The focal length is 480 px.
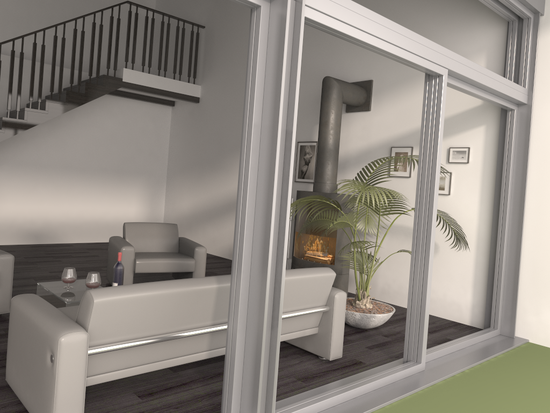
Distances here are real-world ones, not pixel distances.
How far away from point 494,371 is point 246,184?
2614 millimetres

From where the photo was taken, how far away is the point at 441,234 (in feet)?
16.9

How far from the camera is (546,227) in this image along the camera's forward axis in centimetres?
439

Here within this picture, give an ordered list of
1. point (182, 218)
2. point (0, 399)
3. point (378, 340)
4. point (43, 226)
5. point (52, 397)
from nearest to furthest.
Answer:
point (52, 397) < point (0, 399) < point (378, 340) < point (43, 226) < point (182, 218)

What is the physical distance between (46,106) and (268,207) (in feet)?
19.3

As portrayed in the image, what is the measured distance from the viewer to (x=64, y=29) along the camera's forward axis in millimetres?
7129

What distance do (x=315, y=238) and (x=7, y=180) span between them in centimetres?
510

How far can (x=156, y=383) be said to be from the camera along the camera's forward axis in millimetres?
2963

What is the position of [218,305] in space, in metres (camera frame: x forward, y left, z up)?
(2.83, 0.33, -0.70)

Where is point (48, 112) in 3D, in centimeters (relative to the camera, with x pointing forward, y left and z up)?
(702, 335, 112)

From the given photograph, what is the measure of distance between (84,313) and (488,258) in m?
3.92

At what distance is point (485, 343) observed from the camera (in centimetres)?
423

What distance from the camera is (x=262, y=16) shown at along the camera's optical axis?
236cm

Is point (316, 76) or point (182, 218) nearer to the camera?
point (316, 76)

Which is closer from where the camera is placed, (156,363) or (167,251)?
(156,363)

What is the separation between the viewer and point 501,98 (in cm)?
429

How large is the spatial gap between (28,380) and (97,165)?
6590 millimetres

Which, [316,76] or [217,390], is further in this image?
[316,76]

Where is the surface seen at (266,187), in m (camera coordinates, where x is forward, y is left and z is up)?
(2.35, 0.04, 0.00)

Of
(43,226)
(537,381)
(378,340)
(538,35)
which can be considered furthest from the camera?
(43,226)

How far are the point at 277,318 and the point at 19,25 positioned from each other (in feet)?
27.6

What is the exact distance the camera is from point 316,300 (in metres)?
3.44

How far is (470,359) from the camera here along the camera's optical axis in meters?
3.79
